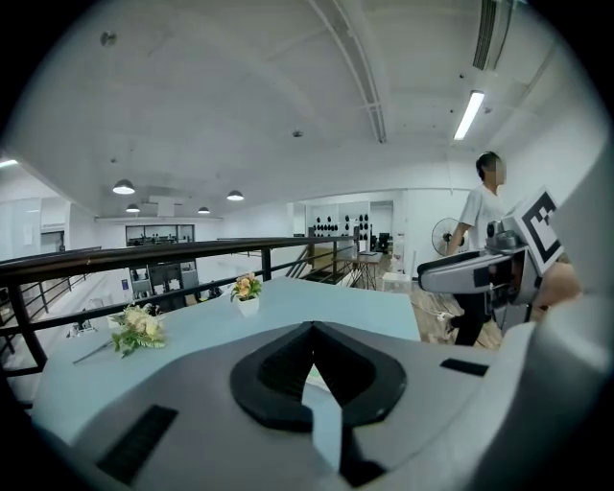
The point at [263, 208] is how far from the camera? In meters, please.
4.72

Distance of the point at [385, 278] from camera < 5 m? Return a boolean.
true

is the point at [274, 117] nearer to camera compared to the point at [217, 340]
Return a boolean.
false

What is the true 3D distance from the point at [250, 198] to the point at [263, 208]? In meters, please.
0.69

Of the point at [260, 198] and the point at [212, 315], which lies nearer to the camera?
point at [212, 315]

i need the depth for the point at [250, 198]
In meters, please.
4.85

